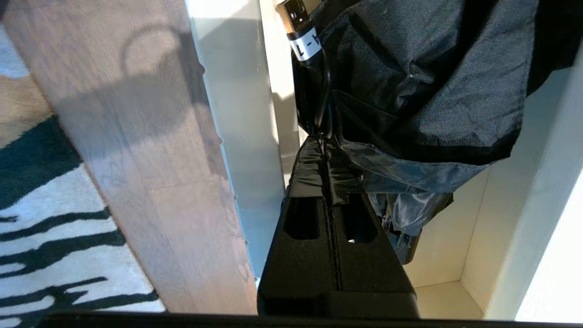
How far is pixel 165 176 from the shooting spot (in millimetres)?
550

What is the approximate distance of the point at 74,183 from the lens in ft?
1.73

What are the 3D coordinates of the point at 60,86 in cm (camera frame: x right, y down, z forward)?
(-35.9, -12.2, 45.1)

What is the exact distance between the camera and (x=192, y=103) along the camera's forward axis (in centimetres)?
49.3

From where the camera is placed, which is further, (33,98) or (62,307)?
(62,307)

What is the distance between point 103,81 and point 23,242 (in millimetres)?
377

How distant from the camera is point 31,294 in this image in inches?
24.83

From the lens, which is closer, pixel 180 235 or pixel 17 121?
pixel 17 121

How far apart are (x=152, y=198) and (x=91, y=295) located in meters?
0.31

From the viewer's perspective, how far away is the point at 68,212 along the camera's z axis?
1.807 feet

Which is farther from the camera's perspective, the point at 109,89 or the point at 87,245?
the point at 87,245

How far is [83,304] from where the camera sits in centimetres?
66.3

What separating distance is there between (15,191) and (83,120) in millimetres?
192

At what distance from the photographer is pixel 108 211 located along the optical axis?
566 mm

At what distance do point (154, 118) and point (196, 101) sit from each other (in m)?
0.08

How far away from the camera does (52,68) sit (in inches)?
17.22

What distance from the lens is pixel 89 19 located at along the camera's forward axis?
418mm

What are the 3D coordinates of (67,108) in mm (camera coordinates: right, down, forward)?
(-360, -91, 467)

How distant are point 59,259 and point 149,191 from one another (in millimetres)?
255

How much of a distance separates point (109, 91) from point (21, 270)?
0.44 m

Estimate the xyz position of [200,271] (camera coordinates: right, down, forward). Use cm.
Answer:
(-21.0, 24.3, 66.7)
